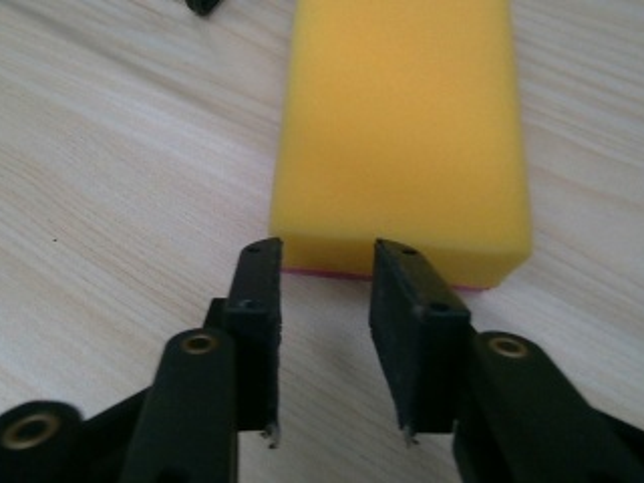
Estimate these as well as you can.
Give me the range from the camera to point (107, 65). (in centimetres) The camera is 16 centimetres from point (107, 65).
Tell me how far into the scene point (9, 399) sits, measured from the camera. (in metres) 0.12 metres, roughly.
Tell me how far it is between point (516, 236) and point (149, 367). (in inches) Best guess: 4 inches.
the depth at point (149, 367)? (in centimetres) That's 12 centimetres.
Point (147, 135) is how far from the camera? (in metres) Close to 0.15 metres.
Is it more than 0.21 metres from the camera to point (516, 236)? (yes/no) No.
